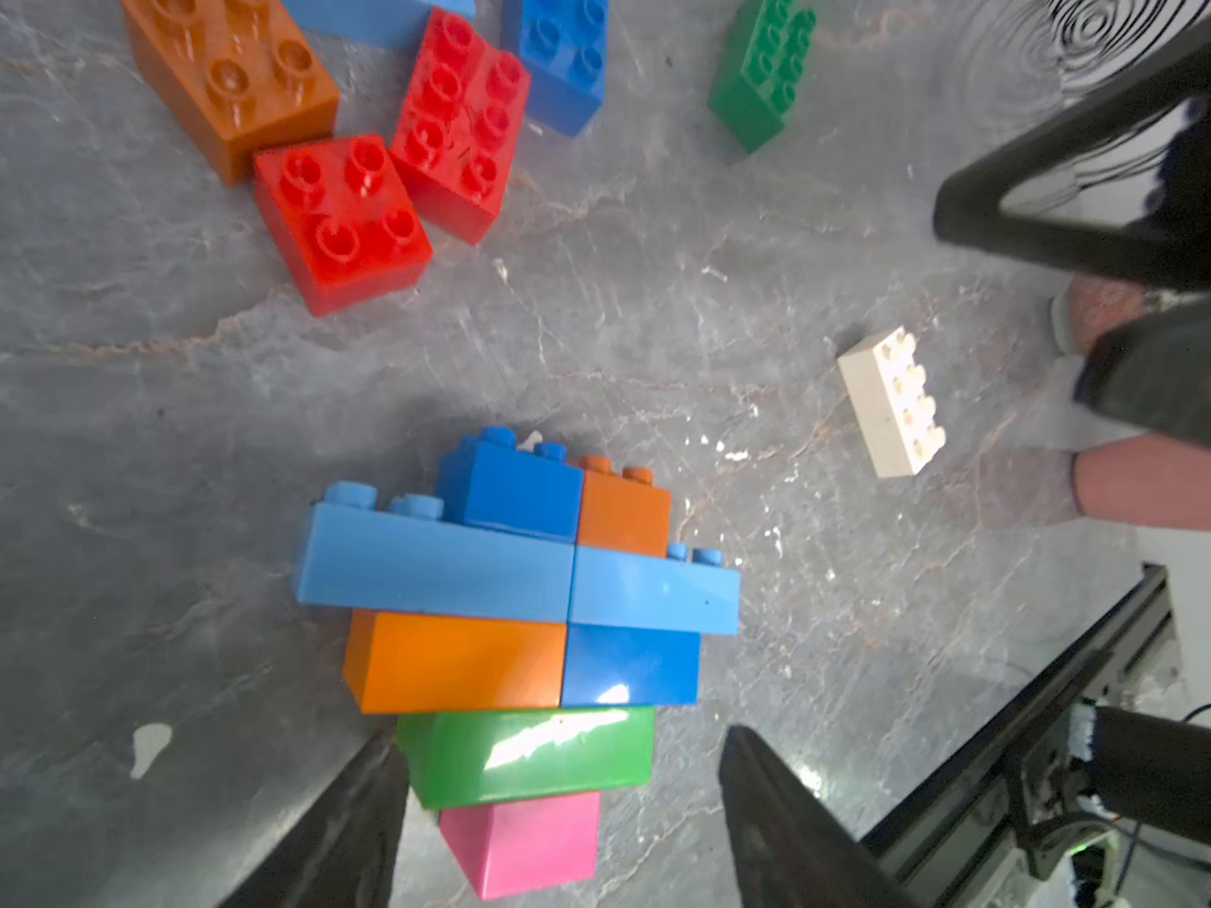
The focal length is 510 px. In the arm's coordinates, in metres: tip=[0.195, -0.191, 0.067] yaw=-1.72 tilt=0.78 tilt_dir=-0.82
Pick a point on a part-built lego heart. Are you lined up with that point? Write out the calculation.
Part-built lego heart: pixel (516, 604)
Going straight down, the gripper lands at: (496, 700)
Offset right in the image ≈ 0.005 m
Offset up in the image ≈ 0.020 m
Image right, in the arm's axes = (cos(yaw), sin(yaw)) = (cos(-1.72), sin(-1.72)) = (-0.149, -0.989)
Image up, in the arm's axes = (-sin(yaw), cos(yaw)) = (0.989, -0.149)
Move = offset right × image right + offset up × image up = 0.005 × (-0.149, -0.989) + 0.020 × (0.989, -0.149) = (0.019, -0.008) m
Target = tip + move = (0.195, -0.191) + (0.019, -0.008) = (0.214, -0.199) m
Length of the move = √(0.019² + (-0.008)²) = 0.021 m
Lined up (within 0.02 m)? 0.021 ≥ 0.02, so no
